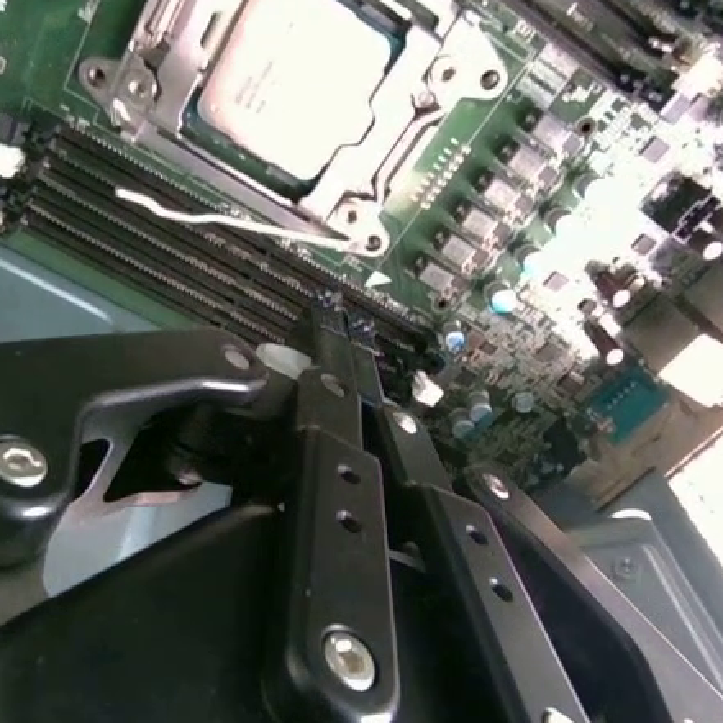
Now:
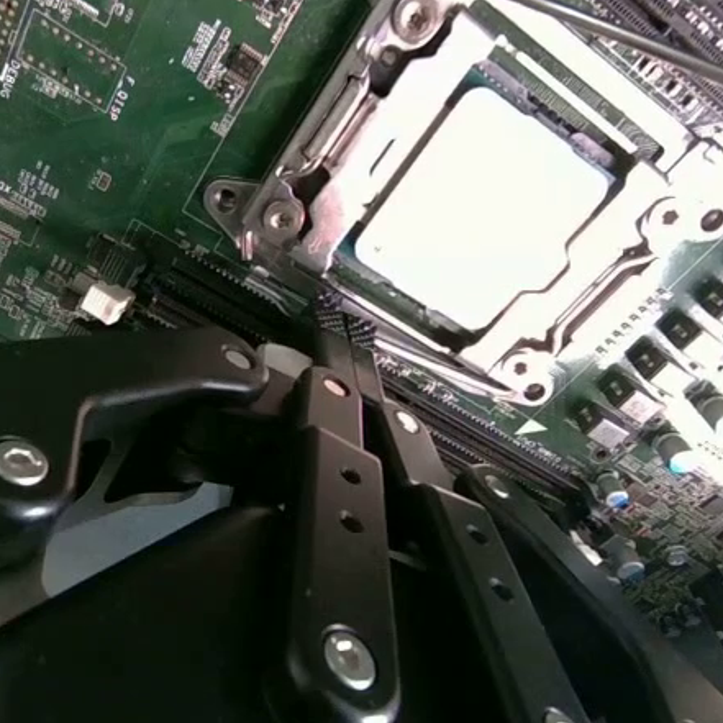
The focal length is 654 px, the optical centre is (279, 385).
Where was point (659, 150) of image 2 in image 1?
[436, 19]
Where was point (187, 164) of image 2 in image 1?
[63, 47]
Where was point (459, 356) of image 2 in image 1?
[300, 206]
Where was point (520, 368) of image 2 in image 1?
[352, 216]
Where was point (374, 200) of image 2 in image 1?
[207, 66]
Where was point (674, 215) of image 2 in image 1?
[451, 72]
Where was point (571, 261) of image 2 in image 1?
[376, 116]
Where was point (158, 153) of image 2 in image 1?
[39, 38]
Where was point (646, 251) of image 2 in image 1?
[437, 106]
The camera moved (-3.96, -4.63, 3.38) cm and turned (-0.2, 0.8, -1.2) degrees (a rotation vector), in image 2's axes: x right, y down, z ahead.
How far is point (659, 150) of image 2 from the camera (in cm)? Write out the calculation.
Same point in image 1: (436, 19)
Lens distortion: small
Without the rotation = (436, 19) rotated by (0.2, -0.8, 1.2) degrees = (434, 20)
Parallax in x = 434 - 659 = -225 px
Pixels from centre = 434 - 279 = 155 px
Depth = (focal length · move right - pixels from centre · move ahead) / parallax = (654 · (-3.96) - 155 · 3.38) / (-225) = (-2589.84 - 523.9) / (-225) = -3113.74 / (-225) = 13.8 cm
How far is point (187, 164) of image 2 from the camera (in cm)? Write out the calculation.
Same point in image 1: (63, 47)
Lens distortion: small
Without the rotation = (63, 47) rotated by (0.2, -0.8, 1.2) degrees = (60, 38)
Parallax in x = 60 - 187 = -127 px
Pixels from centre = 60 - 279 = -219 px
Depth = (focal length · move right - pixels from centre · move ahead) / parallax = (654 · (-3.96) - (-219) · 3.38) / (-127) = (-2589.84 - (-740.22)) / (-127) = -1849.62 / (-127) = 14.6 cm
